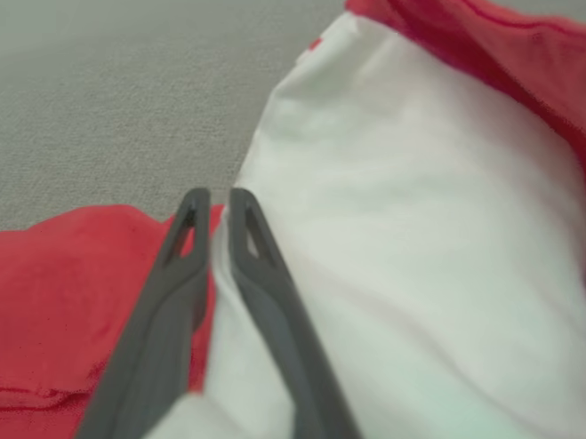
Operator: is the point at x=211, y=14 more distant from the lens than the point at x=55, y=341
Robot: yes
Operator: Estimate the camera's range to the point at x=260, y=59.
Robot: 26 centimetres
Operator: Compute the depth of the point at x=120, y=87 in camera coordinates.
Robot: 29 centimetres
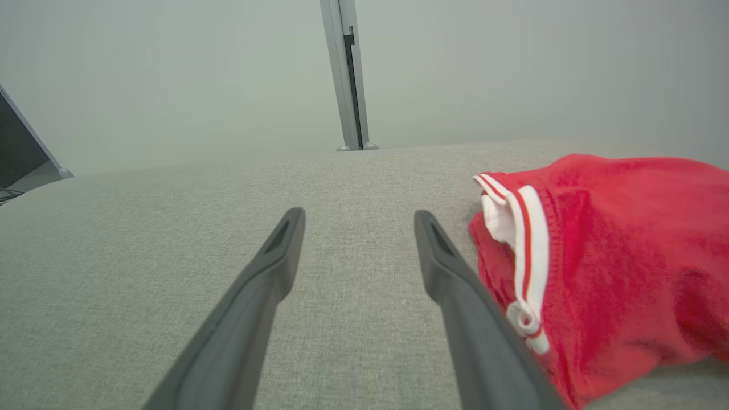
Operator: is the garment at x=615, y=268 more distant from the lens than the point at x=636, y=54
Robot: no
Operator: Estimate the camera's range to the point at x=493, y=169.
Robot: 32 centimetres
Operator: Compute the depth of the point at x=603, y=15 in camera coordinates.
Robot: 51 centimetres
